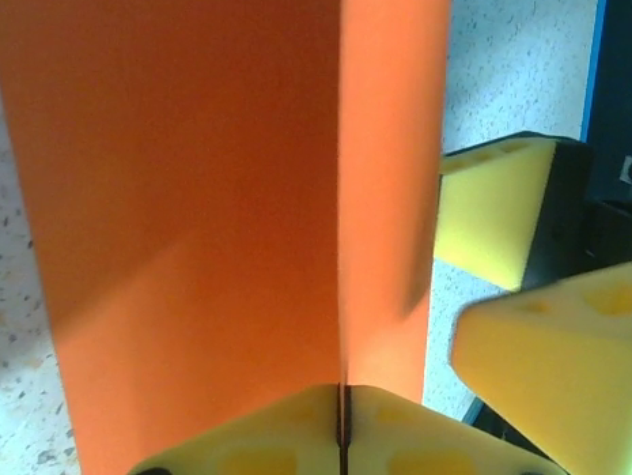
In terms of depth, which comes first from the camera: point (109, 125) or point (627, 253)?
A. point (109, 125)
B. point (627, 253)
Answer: A.
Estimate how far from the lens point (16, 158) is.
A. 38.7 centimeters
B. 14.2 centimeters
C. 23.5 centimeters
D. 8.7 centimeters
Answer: D.
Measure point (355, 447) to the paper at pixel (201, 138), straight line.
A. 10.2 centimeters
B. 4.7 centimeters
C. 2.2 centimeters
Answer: B.
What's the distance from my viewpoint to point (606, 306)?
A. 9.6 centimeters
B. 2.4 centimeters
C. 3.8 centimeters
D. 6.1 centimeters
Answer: A.
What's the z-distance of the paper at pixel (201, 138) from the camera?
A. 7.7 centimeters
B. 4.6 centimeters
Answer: A.
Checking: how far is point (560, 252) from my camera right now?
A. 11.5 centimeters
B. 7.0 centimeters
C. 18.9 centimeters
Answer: C.
